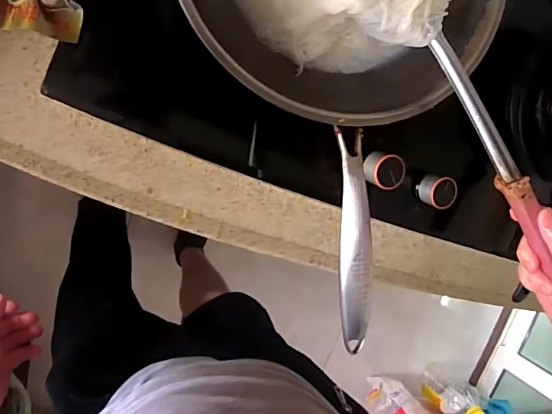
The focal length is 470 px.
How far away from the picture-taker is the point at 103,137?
18.00 inches

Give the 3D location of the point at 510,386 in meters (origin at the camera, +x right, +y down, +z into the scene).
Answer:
(0.965, 0.822, 1.749)

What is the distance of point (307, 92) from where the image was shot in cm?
44.7

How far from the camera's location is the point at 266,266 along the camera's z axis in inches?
54.55

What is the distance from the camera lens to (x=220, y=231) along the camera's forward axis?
0.519 meters

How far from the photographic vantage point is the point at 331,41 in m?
0.404

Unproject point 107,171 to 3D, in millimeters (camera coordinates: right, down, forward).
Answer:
(-177, -31, 469)

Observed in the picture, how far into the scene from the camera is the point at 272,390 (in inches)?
15.86

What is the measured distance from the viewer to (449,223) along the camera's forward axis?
30.43 inches

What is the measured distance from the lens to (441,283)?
0.648m

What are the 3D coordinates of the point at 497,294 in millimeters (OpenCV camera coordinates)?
(347, 153, 688)

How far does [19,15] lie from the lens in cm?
38.5
